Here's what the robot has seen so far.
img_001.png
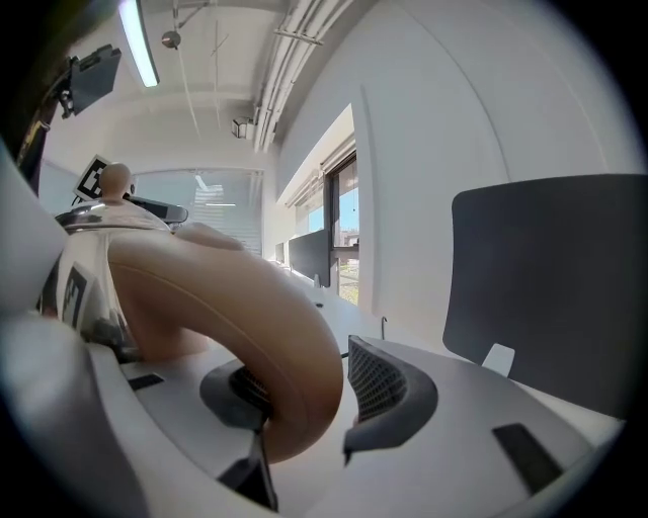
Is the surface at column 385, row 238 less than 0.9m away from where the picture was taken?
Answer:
Yep.
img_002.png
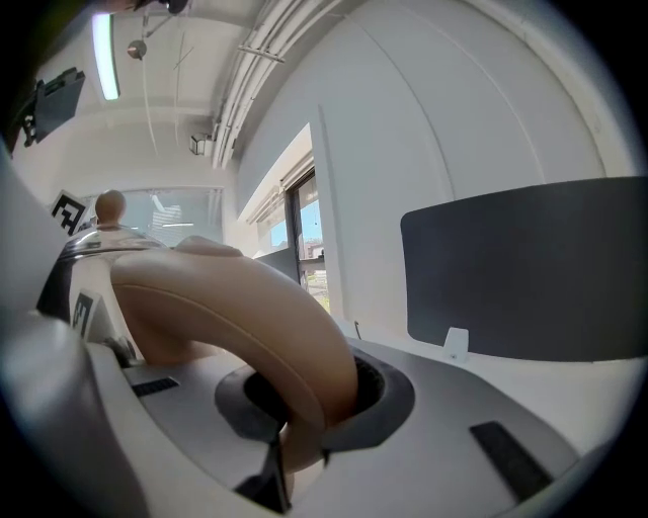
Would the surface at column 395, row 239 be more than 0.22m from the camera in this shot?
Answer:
Yep.
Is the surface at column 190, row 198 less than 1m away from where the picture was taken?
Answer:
Nope.
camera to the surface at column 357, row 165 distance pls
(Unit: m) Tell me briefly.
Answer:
About 0.57m.
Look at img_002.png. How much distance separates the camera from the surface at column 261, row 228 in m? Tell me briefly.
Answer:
Roughly 2.30m.
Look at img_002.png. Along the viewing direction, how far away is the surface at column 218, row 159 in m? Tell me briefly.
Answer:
That's 1.97m.
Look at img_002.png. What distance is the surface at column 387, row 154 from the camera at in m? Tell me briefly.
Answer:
0.47m.
